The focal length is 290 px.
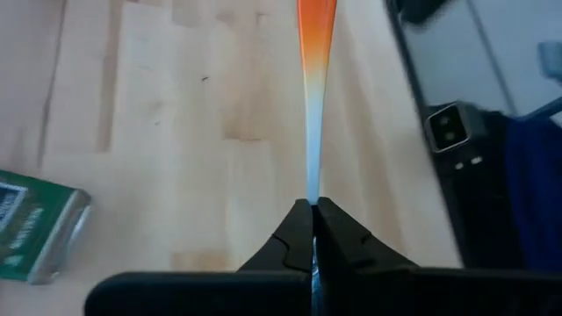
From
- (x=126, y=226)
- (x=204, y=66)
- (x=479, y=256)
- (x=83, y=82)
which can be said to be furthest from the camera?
(x=479, y=256)

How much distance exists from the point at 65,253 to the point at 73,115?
10.5cm

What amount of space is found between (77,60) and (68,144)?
0.251 ft

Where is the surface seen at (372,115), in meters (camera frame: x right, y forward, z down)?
(0.099, 0.316, -0.050)

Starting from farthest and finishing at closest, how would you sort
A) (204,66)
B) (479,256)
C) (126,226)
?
(479,256)
(204,66)
(126,226)

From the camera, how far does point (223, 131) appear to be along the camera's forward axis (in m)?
0.26

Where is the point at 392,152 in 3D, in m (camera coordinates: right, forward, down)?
(0.117, 0.306, -0.009)

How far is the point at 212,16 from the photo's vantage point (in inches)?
11.61

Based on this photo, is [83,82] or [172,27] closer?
[83,82]

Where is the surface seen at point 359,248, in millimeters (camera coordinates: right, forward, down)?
(18, 67, 21)

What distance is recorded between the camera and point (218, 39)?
28.7cm

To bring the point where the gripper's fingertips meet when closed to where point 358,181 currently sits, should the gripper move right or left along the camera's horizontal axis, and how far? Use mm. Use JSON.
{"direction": "right", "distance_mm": 64}

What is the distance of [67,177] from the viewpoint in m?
0.21

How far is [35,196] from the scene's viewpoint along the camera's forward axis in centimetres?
17.1

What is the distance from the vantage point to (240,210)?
236 millimetres

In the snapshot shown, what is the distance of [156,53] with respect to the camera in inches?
10.28

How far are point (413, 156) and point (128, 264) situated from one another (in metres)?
0.29

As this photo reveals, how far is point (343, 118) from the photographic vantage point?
0.990 feet

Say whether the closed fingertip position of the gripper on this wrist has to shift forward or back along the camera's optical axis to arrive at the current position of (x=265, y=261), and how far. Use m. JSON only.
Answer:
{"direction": "back", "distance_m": 0.048}

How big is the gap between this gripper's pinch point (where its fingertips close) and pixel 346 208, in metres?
0.17

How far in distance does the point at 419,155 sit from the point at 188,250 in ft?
0.84

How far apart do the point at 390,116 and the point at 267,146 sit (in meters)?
0.15

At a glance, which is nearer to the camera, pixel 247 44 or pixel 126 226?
pixel 126 226

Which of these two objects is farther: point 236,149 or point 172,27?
point 172,27

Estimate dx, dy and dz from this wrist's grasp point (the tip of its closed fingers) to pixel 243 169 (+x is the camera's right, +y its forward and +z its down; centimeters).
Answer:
(-4.5, 14.0, -1.1)

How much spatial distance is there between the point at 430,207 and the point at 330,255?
0.27m

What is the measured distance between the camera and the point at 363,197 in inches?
10.88
